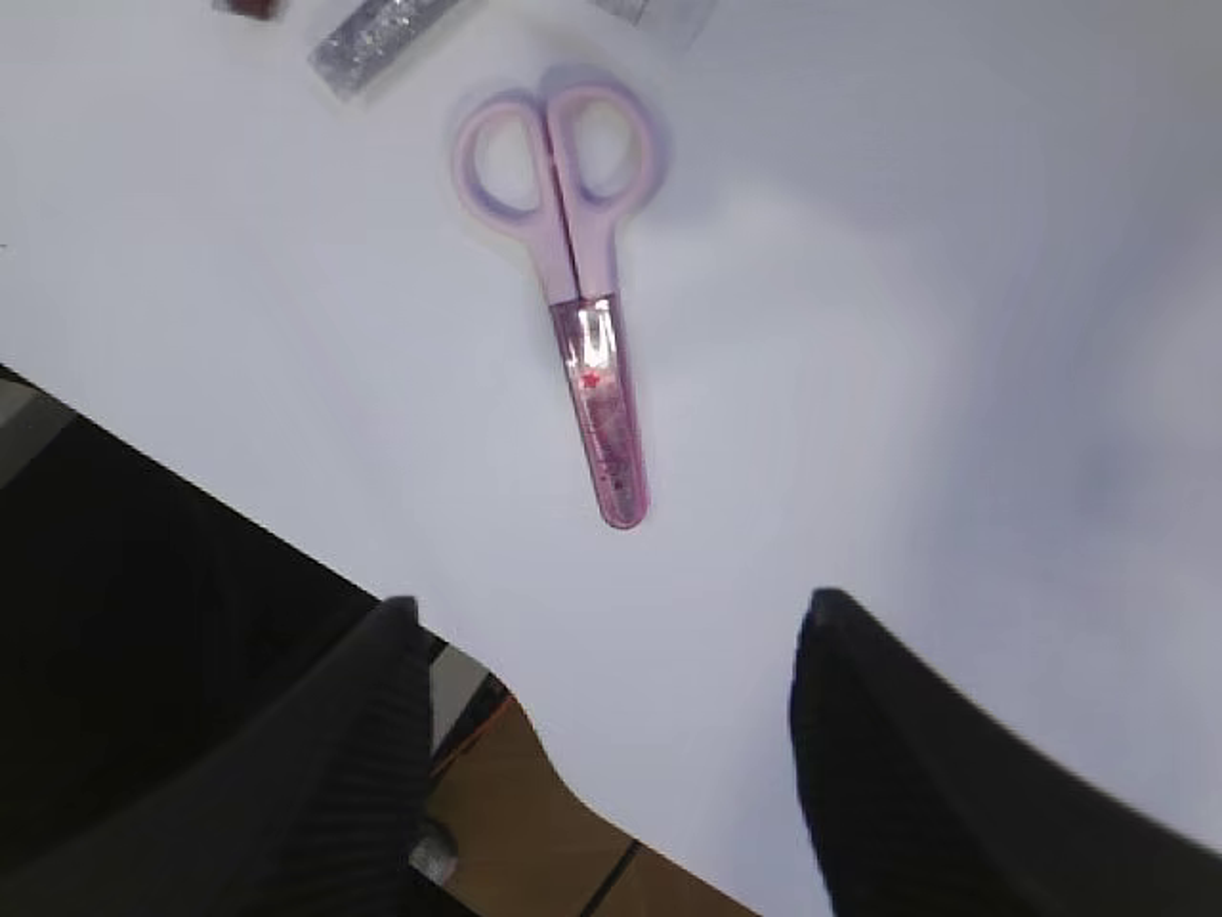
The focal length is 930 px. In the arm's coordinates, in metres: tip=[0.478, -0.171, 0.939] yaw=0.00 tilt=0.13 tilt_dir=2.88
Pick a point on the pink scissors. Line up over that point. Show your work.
Pink scissors: at (573, 287)
Spot straight below the gripper: (661, 311)
Offset right in the picture ≈ -0.024 m
Offset up in the picture ≈ 0.007 m
Picture right, in the arm's axes = (cos(yaw), sin(yaw)) = (cos(0.00), sin(0.00)) = (1.000, 0.000)
Picture up, in the arm's axes = (-sin(yaw), cos(yaw)) = (0.000, 1.000)
Move = offset right × picture right + offset up × picture up = -0.024 × (1.000, 0.000) + 0.007 × (0.000, 1.000) = (-0.024, 0.007) m
Target = tip + move = (0.478, -0.171) + (-0.024, 0.007) = (0.454, -0.164) m
Distance to move = √((-0.024)² + 0.007²) = 0.025 m
Lined up before the move (within 0.02 m)? 0.025 ≥ 0.02, so no
